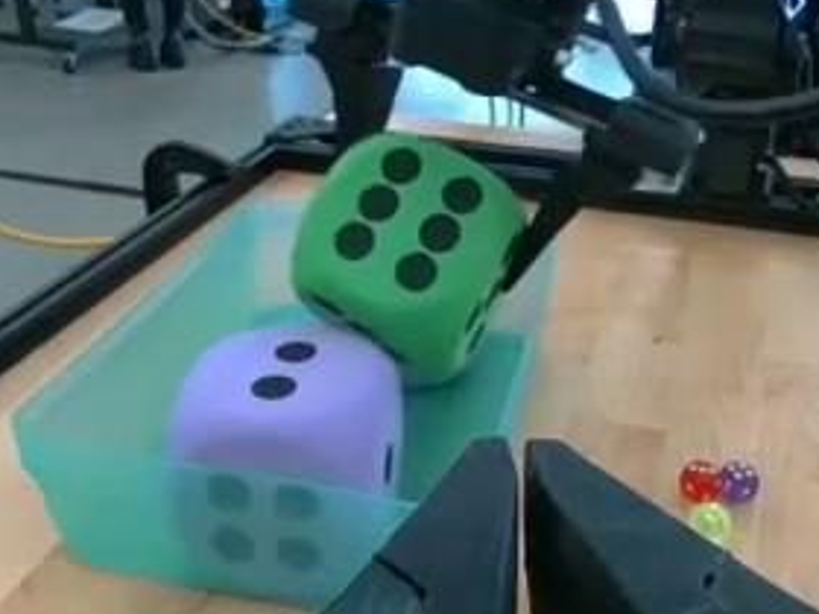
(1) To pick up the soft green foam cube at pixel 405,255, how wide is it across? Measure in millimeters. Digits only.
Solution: 90
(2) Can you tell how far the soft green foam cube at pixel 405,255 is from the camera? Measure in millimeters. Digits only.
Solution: 412
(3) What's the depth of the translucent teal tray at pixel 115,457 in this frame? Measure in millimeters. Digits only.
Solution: 335
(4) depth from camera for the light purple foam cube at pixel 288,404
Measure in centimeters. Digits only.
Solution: 35.5
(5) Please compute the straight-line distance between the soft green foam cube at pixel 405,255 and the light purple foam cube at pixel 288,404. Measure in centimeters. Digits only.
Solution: 9.2
